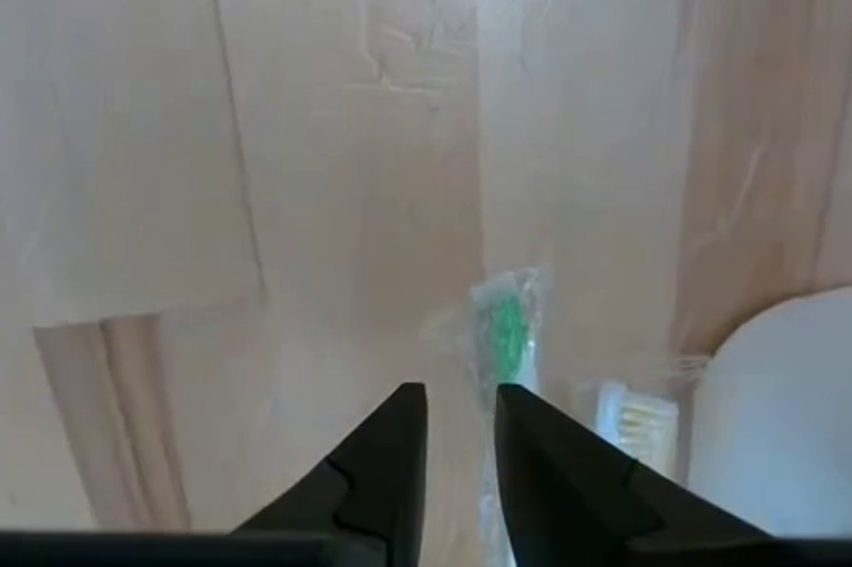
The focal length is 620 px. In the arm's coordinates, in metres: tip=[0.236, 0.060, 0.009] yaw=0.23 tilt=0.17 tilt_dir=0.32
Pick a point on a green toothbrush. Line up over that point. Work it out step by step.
Green toothbrush: pixel (504, 332)
Where the gripper would land: (434, 352)
Offset right in the image: about 0.015 m
Offset up in the image: about 0.005 m
Image right, in the arm's axes = (cos(yaw), sin(yaw)) = (cos(0.23), sin(0.23)) = (0.974, 0.228)
Image up, in the arm's axes = (-sin(yaw), cos(yaw)) = (-0.228, 0.974)
Move = offset right * image right + offset up * image up = 0.015 * (0.974, 0.228) + 0.005 * (-0.228, 0.974) = (0.013, 0.008) m
New position = tip + move = (0.236, 0.060) + (0.013, 0.008) = (0.249, 0.068) m
Distance to move = sqrt(0.013^2 + 0.008^2) = 0.015 m
Lined up before the move (within 0.02 m)? 0.015 < 0.02, so yes
